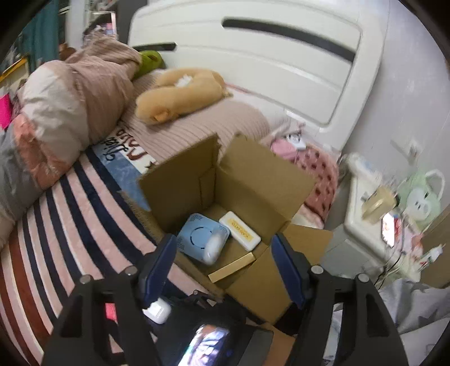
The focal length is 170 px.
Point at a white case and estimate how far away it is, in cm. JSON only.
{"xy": [240, 230], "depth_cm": 31.5}
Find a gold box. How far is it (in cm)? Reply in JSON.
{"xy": [232, 266], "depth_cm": 27.6}
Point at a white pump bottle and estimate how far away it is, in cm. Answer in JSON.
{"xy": [214, 248], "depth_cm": 28.0}
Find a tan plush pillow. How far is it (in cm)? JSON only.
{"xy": [180, 96], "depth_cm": 41.3}
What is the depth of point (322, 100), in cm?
46.2
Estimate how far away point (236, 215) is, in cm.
33.0
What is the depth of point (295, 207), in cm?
23.4
